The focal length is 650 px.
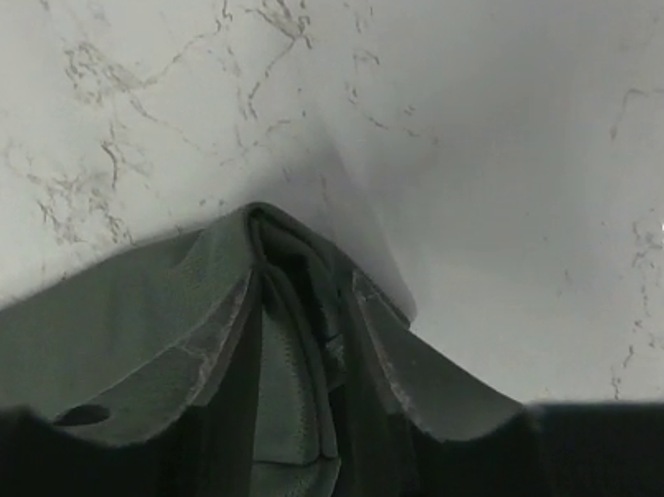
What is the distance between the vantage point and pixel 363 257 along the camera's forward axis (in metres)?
0.170

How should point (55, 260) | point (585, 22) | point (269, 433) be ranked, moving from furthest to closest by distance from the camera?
point (55, 260) → point (269, 433) → point (585, 22)

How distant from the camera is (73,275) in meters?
0.212

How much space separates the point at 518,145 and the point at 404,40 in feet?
0.119

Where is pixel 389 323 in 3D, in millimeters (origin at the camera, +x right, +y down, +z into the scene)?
(10, 13, 114)

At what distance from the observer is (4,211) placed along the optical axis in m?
0.217

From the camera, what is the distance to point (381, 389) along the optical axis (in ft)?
0.281

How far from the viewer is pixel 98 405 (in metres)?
0.079

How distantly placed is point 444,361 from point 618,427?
6.3cm

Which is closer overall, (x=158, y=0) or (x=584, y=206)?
(x=584, y=206)

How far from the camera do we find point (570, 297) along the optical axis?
0.503 feet

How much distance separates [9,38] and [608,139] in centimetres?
17.7

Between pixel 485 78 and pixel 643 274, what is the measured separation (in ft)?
0.185

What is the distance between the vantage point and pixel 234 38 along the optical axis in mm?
167

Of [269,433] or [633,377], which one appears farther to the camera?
[269,433]

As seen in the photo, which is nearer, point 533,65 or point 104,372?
point 533,65

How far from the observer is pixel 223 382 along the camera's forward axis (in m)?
0.088

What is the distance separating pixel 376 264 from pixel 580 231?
0.050 metres

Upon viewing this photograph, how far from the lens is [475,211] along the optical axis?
0.156 m

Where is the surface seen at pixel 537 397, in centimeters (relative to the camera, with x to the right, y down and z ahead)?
(5.1, 3.7, 16.3)

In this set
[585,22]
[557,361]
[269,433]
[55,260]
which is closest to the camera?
[585,22]

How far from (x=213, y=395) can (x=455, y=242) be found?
0.092 meters

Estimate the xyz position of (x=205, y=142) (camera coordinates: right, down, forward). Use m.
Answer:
(-0.036, -0.030, 0.179)
